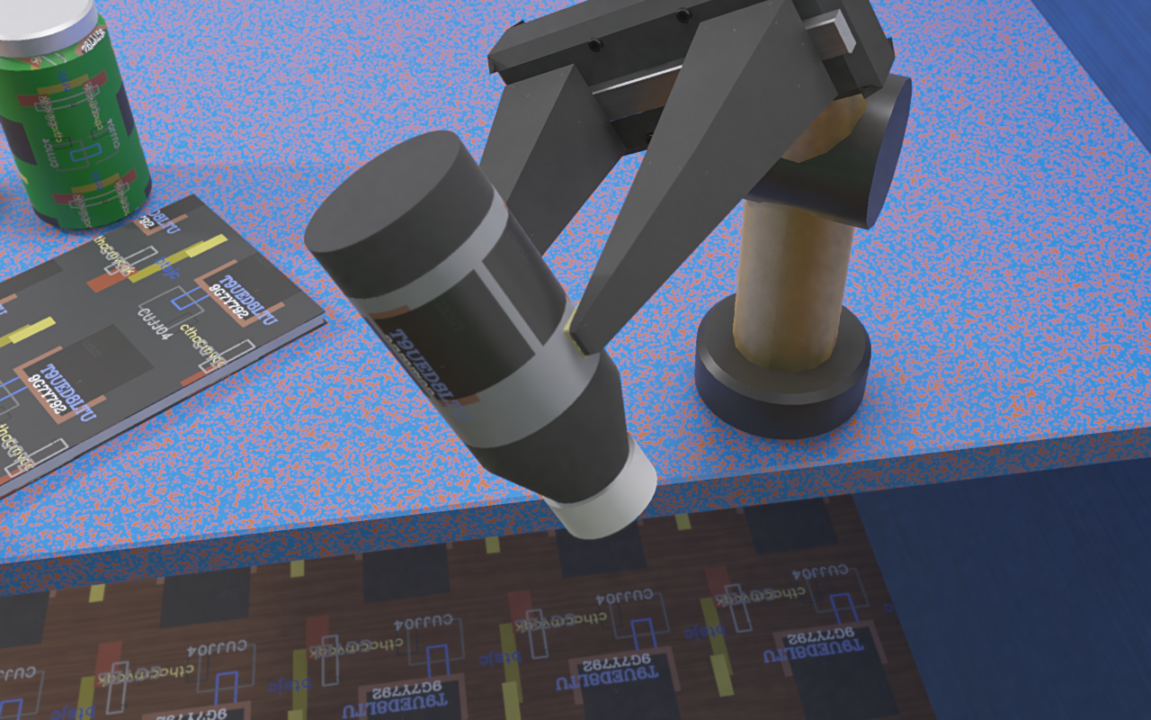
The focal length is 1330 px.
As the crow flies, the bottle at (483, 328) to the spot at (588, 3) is 16.6 centimetres.
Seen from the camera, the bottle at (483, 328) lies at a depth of 31.7 centimetres.
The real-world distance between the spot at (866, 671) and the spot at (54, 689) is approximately 92.4 centimetres.
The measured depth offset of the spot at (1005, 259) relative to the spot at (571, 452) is 48.6 centimetres.
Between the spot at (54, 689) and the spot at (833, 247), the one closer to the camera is the spot at (833, 247).
